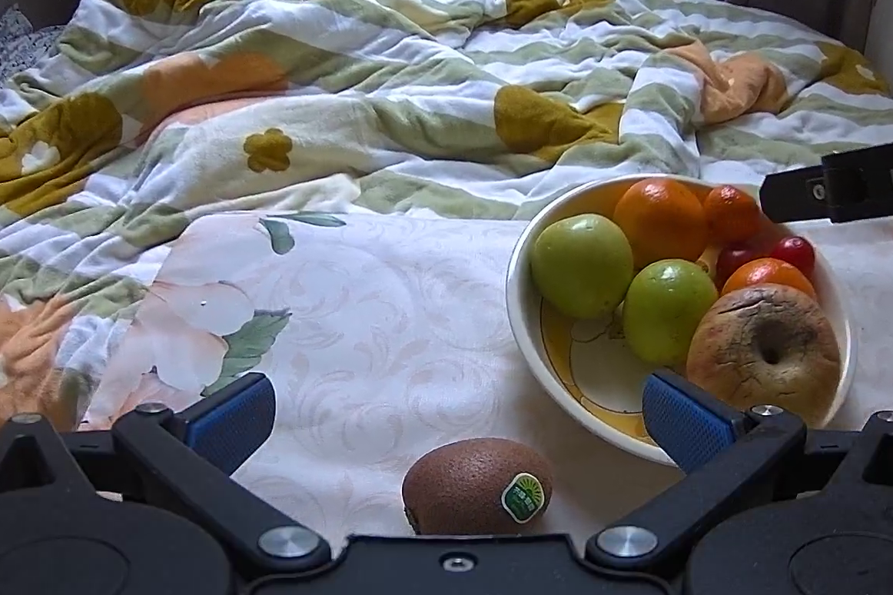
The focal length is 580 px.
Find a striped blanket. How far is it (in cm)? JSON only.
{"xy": [434, 85], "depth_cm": 78.5}
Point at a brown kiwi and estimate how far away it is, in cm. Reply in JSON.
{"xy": [477, 484], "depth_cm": 21.1}
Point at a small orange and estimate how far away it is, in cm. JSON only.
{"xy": [660, 214], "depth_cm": 30.3}
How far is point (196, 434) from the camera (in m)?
0.100
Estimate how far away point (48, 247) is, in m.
0.635
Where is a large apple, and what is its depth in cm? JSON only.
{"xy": [669, 297], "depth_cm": 25.9}
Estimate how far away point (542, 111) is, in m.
0.715
